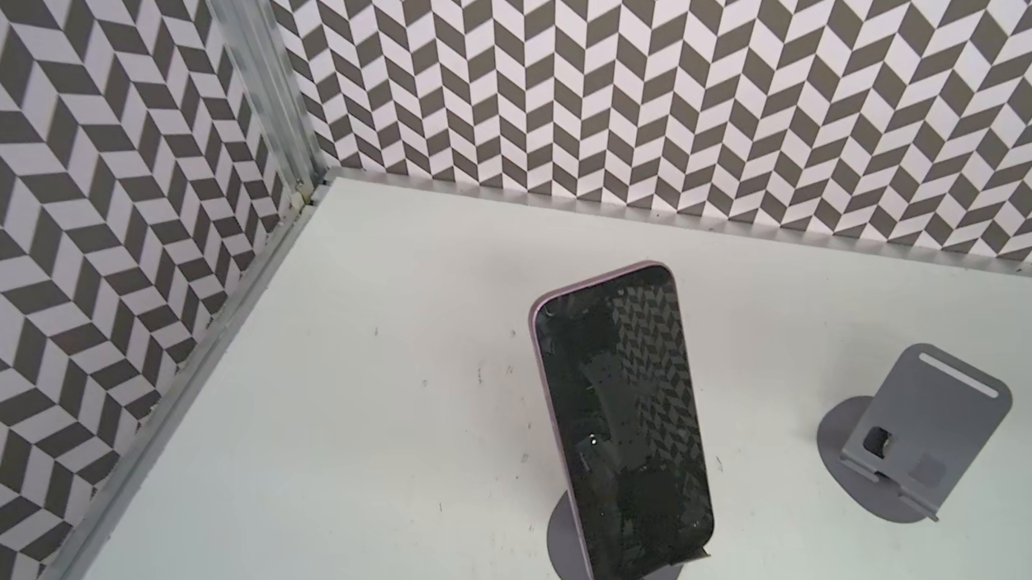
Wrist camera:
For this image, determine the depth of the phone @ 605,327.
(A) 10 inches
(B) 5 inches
(A) 10 inches
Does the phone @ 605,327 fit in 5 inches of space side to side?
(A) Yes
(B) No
(A) Yes
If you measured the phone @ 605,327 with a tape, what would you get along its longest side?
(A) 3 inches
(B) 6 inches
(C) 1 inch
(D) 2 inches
(B) 6 inches
